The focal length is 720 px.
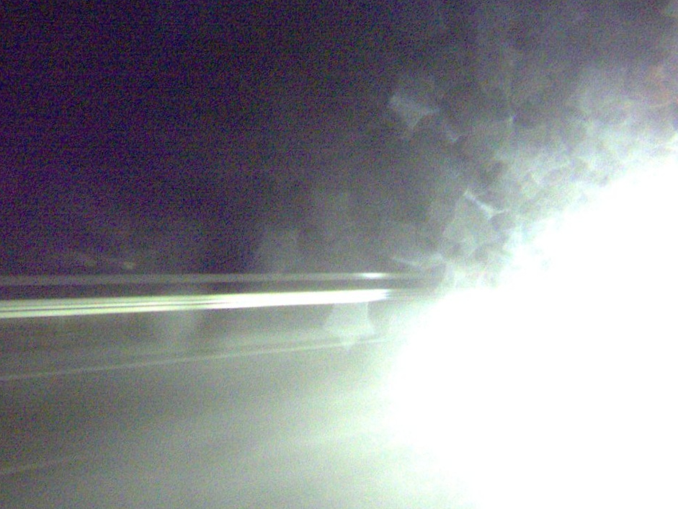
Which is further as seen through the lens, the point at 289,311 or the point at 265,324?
the point at 289,311

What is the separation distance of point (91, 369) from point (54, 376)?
2.06 ft

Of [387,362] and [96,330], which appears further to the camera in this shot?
[96,330]

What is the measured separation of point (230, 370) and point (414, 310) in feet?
36.9

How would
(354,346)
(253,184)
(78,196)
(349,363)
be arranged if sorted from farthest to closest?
(253,184) > (78,196) > (354,346) > (349,363)

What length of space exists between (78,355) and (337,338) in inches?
184

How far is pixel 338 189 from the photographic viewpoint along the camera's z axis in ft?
131

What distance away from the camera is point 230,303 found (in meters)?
15.2

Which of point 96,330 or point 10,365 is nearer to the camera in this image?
point 10,365

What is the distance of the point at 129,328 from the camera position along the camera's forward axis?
46.1 feet

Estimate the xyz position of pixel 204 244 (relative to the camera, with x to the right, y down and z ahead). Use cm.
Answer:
(-728, -54, 3816)

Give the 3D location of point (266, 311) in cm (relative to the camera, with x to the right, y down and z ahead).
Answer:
(-188, 142, 1833)

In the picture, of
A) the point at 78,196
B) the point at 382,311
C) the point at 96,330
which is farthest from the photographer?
the point at 78,196

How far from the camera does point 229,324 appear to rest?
15537 millimetres

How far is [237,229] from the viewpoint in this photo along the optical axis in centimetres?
4437

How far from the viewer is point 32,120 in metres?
26.5

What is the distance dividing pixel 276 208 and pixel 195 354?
79.2 feet

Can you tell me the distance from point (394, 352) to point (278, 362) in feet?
6.98

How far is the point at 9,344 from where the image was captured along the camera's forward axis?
11675mm

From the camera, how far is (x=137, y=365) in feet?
32.3

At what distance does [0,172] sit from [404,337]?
2412cm

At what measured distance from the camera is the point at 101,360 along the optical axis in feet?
32.6

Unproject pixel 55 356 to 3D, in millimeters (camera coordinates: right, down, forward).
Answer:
(-4214, 1457, 10280)
